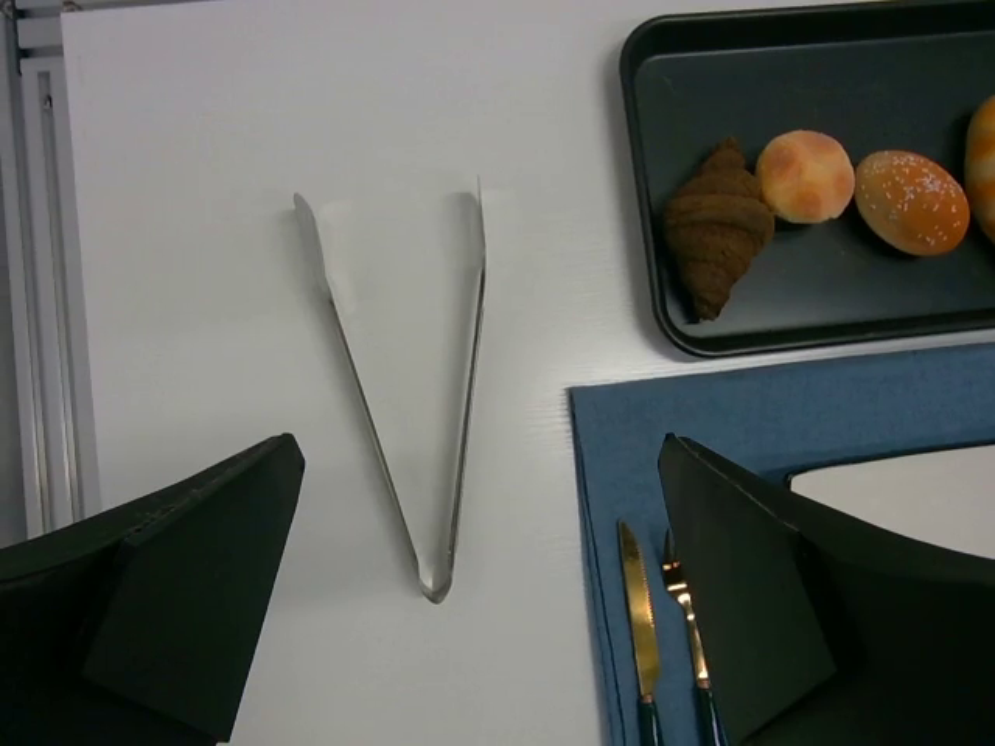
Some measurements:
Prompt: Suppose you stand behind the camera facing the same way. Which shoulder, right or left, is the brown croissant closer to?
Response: Right

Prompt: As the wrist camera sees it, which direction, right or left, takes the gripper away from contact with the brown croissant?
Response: Left

